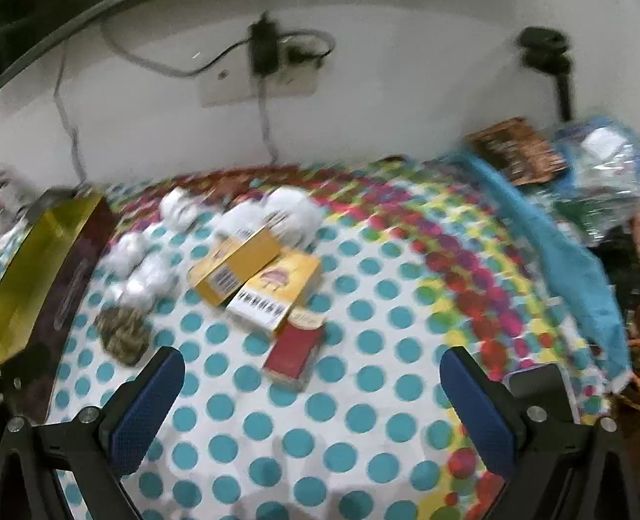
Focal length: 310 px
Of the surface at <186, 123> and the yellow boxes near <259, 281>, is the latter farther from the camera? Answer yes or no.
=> No
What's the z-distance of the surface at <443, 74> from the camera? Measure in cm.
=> 35.3
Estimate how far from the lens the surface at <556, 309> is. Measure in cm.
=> 25.3
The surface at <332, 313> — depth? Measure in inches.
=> 10.9
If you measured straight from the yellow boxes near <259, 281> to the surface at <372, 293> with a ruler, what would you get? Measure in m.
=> 0.108
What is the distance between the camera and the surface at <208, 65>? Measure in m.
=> 0.338
